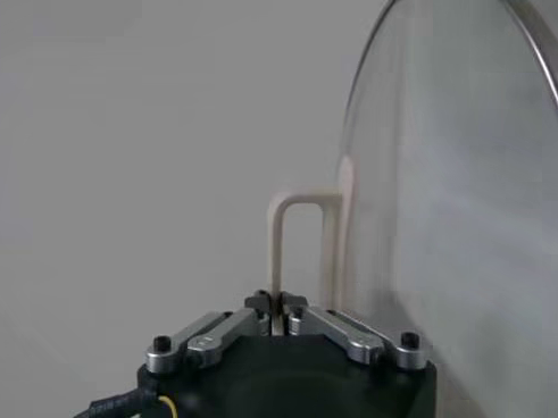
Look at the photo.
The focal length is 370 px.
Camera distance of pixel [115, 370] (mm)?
556mm.
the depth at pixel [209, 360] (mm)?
152mm.
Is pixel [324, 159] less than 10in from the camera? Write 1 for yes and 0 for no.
0
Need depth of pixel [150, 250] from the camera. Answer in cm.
51.8cm.
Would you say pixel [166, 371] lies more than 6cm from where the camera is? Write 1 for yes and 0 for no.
1
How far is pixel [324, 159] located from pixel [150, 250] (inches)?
10.7in.
